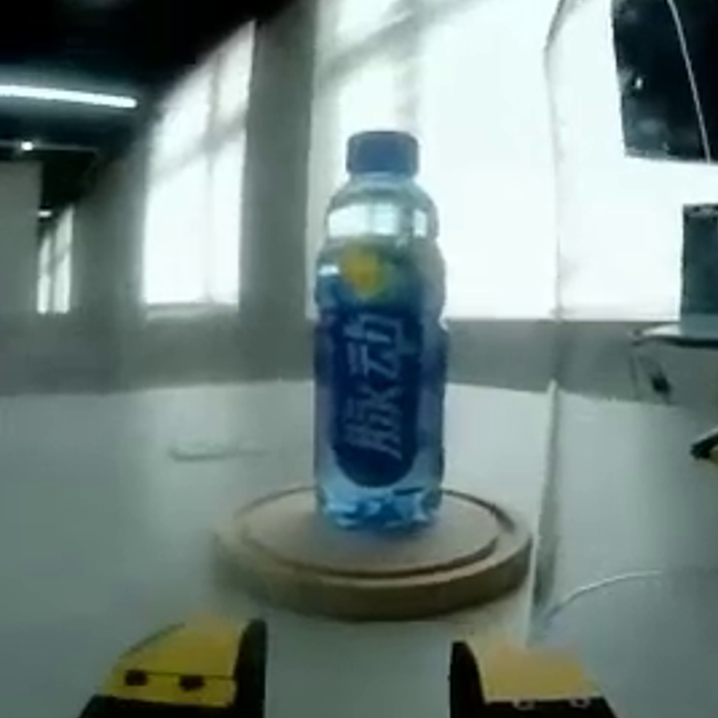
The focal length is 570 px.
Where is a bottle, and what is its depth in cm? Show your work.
Position in the image: (381, 341)
Edge pixels: (317, 332), (446, 332)
Size in pixels = 446 - 317 = 129 px
Actual size ≈ 6.7 cm
Distance = focal length · actual size / size in pixels = 570 · 6.7 / 129 = 29.6 cm
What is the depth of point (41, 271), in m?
4.21
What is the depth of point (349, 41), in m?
2.09
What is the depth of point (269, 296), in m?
2.60
